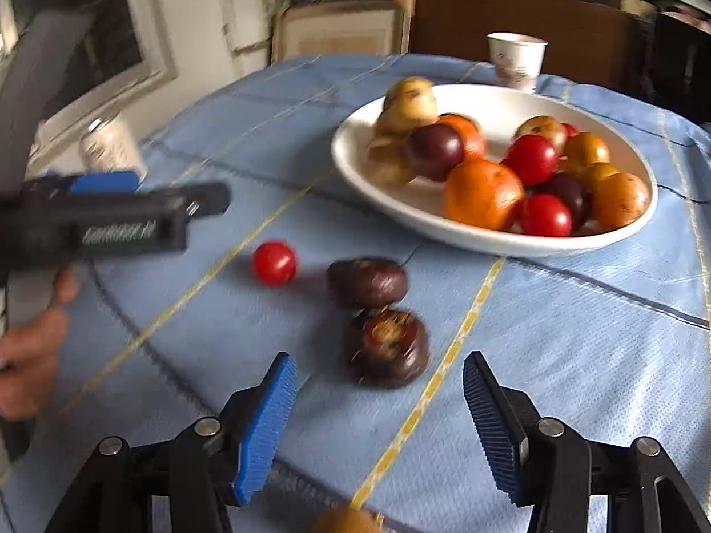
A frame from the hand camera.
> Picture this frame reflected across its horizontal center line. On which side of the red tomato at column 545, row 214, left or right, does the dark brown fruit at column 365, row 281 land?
left
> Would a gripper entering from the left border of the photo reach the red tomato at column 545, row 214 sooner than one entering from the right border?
no
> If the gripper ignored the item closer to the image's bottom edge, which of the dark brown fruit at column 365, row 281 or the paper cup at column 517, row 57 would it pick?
the paper cup
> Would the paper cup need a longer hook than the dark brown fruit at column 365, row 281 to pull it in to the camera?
yes
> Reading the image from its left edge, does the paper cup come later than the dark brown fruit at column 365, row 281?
yes
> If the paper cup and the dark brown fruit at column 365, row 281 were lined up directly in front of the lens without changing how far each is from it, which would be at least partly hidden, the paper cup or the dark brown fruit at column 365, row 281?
the paper cup
